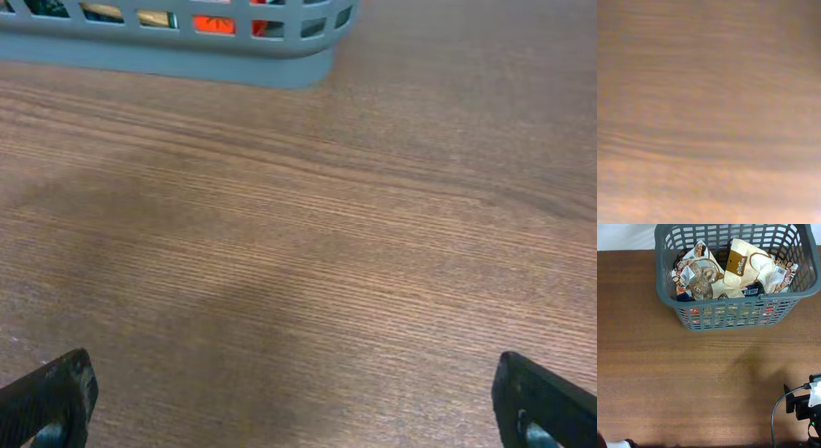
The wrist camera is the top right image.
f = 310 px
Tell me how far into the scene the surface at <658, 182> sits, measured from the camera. about 0.419m
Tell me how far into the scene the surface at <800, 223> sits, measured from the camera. about 0.418m
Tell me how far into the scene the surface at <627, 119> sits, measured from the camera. about 0.427m
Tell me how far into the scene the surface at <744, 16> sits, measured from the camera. about 0.445m
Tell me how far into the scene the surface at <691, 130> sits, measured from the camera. about 0.427m
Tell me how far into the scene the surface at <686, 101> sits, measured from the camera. about 0.431m
